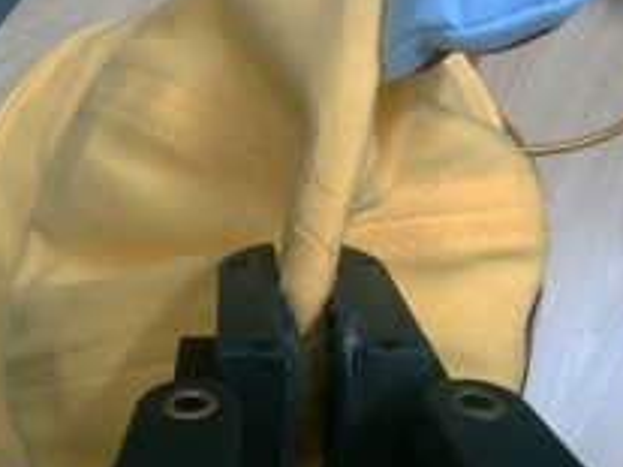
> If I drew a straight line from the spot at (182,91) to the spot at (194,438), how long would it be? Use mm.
approximately 108 millimetres
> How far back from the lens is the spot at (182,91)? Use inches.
approximately 6.2 inches
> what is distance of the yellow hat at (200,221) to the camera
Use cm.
approximately 15.1 centimetres
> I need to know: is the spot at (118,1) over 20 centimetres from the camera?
yes
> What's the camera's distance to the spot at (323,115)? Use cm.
approximately 10.4 centimetres
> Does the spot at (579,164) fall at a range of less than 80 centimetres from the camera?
yes
